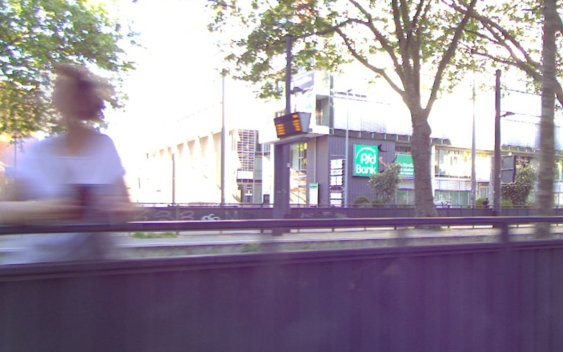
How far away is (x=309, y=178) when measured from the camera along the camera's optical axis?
4700cm

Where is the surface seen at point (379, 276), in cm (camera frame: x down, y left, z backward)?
(161, -164, -874)

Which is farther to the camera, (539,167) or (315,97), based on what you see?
(315,97)

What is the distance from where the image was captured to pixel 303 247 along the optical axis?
1291 cm

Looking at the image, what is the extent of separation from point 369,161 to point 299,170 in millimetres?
6735

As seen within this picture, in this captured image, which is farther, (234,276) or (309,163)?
(309,163)

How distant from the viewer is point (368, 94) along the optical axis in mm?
46662

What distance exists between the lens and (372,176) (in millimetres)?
39057

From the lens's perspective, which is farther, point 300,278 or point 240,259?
point 240,259

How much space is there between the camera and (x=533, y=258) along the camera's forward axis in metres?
2.94

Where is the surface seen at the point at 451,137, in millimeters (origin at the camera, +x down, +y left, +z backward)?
(-3597, -16698, -51065)

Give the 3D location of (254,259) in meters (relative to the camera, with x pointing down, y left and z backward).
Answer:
(1.61, 0.52, -10.74)

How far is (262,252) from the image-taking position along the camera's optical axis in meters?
12.3

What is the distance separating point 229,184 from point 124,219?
2597 inches

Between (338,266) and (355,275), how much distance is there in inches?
32.9

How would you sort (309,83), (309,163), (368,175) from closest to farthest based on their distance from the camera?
(368,175), (309,83), (309,163)

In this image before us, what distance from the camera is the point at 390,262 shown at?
10108mm

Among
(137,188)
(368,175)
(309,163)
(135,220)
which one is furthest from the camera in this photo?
(309,163)

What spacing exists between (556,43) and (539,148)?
0.75 meters

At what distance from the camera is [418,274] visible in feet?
29.9

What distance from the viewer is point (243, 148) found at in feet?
221

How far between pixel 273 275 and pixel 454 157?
5236 centimetres

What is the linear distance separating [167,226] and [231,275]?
6.81 m
